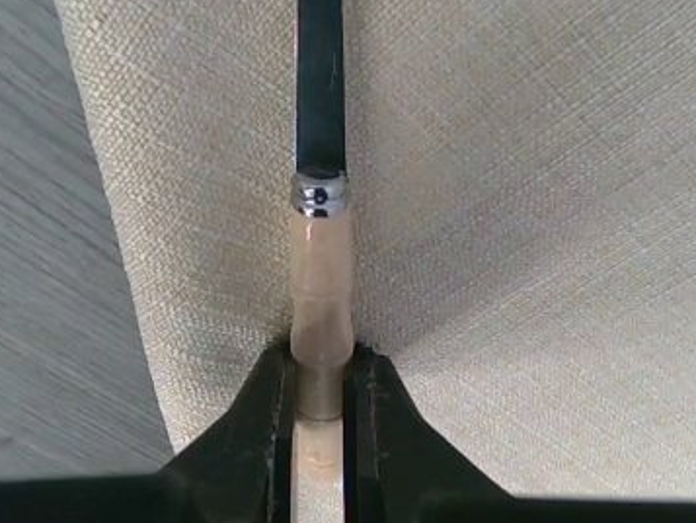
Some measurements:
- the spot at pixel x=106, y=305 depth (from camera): 145 millimetres
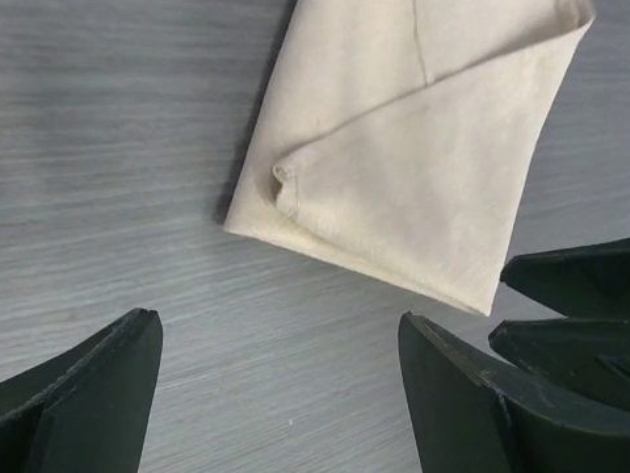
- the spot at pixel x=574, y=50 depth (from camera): 389 millimetres
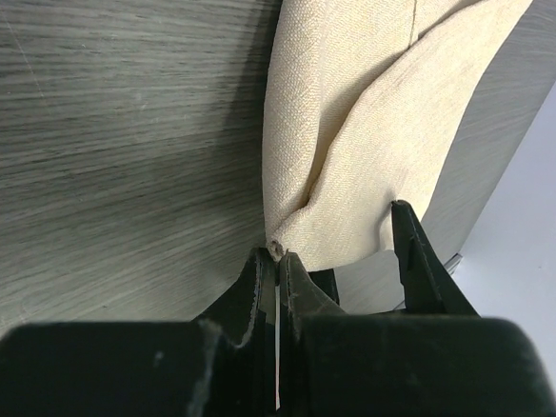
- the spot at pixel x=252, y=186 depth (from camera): 180 millimetres
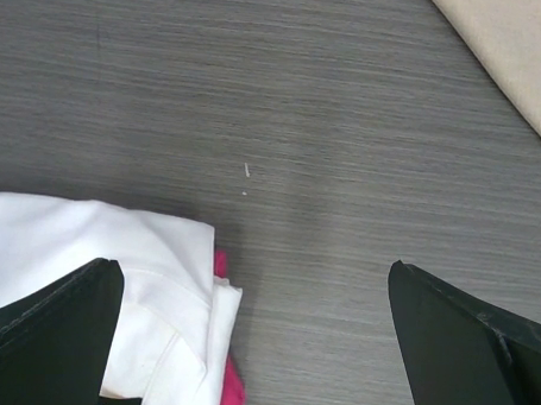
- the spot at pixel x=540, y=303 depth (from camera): 345 millimetres
